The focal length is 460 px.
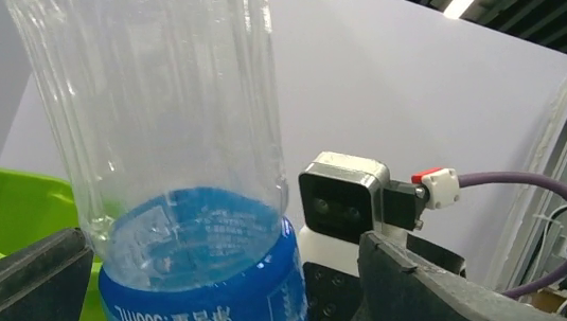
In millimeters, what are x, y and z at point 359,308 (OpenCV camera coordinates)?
(34, 67, 209)

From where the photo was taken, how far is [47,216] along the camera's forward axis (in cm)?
63.6

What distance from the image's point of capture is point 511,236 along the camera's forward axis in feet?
3.042

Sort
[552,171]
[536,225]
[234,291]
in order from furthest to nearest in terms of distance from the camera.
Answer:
1. [552,171]
2. [536,225]
3. [234,291]

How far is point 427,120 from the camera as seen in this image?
975 mm

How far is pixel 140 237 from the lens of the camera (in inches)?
4.78

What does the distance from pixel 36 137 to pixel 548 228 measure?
99.9 centimetres

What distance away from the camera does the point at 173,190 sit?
123 millimetres

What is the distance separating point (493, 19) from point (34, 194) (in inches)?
145.12

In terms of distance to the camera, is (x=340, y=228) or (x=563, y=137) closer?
(x=340, y=228)

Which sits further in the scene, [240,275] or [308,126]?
[308,126]

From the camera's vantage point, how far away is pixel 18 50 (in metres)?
0.897

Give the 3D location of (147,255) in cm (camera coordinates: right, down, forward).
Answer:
(-3.7, 2.6, 12.0)

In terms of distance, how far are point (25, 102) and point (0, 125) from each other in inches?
2.91

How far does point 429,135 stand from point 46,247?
0.934m

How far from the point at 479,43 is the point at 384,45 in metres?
0.188

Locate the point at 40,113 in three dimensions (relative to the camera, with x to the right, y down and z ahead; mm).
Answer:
(-526, -102, 949)

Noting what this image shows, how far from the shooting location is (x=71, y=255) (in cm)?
12.6

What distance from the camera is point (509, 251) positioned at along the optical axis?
36.25 inches

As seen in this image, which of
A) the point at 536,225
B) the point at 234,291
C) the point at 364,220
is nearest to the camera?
the point at 234,291

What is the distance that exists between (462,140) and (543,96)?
177 millimetres

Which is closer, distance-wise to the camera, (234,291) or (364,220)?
(234,291)

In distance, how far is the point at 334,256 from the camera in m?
0.251
